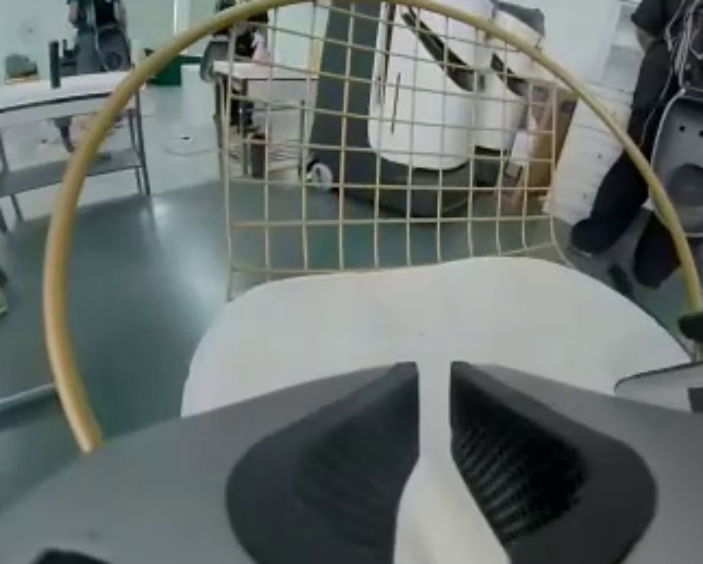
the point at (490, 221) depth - 4.7 ft.
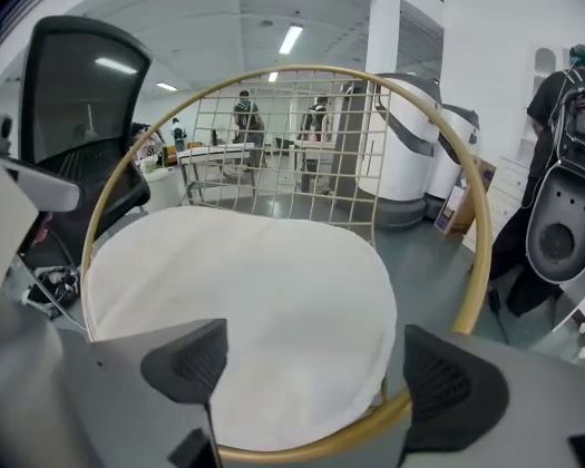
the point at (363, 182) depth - 3.8 ft.
